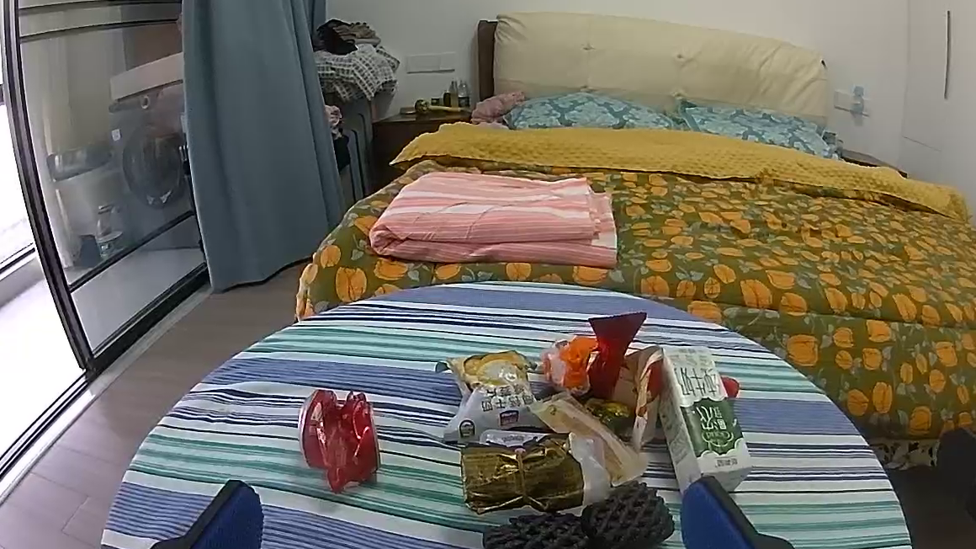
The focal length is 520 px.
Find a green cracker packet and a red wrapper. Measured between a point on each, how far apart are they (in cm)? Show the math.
Green cracker packet: pixel (704, 437), depth ≈ 34.4 cm
Red wrapper: pixel (339, 441), depth ≈ 35.8 cm
Gap in the image plane ≈ 26.4 cm
Depth gap = 35.8 - 34.4 = 1.4 cm
Distance = √(gap in the image plane² + depth gap²) = √(26.4² + 1.4²) = 26.4 cm
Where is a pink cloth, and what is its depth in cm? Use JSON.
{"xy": [442, 216], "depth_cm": 71.1}
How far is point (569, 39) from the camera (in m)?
2.011
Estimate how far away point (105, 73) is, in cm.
131.1
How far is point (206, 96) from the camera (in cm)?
144.6
